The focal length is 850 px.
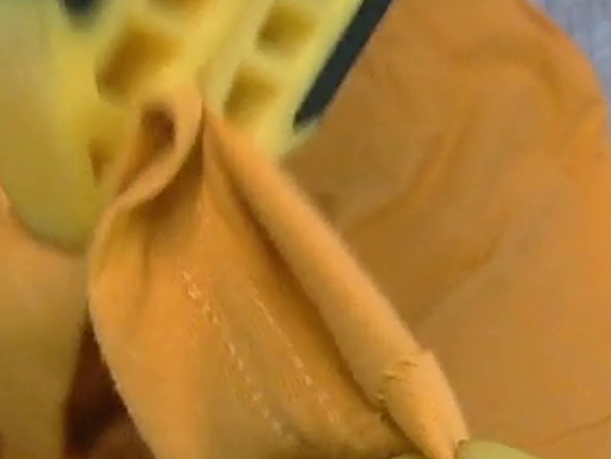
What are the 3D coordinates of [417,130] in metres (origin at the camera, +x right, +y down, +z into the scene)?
(0.052, -0.045, 0.385)

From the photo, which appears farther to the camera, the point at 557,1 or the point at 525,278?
the point at 557,1

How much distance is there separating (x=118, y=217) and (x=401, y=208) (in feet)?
0.85

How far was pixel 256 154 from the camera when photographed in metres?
0.11

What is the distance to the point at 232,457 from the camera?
0.10 metres

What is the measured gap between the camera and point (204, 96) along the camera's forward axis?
0.12 meters

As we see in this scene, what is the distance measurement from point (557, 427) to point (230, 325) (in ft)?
0.93

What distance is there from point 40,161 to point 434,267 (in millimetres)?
253

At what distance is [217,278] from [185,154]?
0.053ft

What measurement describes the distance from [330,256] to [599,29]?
19.19 inches

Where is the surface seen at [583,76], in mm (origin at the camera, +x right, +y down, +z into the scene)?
(153, -84, 447)

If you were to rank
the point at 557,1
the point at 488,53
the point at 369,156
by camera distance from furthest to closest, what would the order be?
the point at 557,1 > the point at 488,53 > the point at 369,156

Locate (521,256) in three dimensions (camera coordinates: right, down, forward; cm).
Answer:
(10.1, 1.3, 39.0)

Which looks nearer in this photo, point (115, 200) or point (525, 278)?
point (115, 200)

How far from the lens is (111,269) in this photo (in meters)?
0.11

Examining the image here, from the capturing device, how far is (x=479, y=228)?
0.38m

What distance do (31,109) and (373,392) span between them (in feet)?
0.19

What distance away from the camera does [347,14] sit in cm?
13.2

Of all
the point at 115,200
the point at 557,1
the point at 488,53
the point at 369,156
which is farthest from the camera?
the point at 557,1

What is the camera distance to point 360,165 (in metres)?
0.35

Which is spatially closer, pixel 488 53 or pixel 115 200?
pixel 115 200

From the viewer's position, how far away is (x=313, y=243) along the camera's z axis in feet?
0.33

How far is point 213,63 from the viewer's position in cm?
12.0
